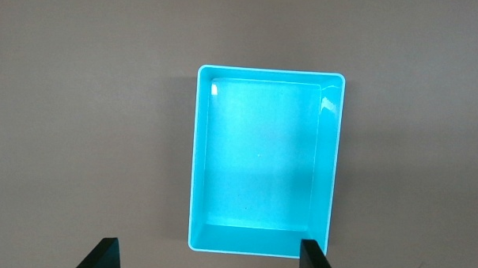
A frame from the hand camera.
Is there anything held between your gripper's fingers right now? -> No, the fingers are apart with nothing held between them.
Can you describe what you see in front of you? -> A bright blue, rectangular, shallow tray sits on a plain grey-brown surface, and it looks empty. Two dark gripper fingertips show at the bottom edge of the view.
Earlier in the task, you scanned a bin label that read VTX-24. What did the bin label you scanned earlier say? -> It said VTX-24.
Quick one: is the blue container at column 334, row 160 leftward of the tool tip? Answer yes or no. -> No.
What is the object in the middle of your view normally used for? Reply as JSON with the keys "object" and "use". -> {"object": "blue tray", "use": "holding or sorting small items"}
Along the line the hand is pointing, how far ahead of the fingertips does the blue container at column 334, row 160 lie? [meters] Number only. -> 0.36
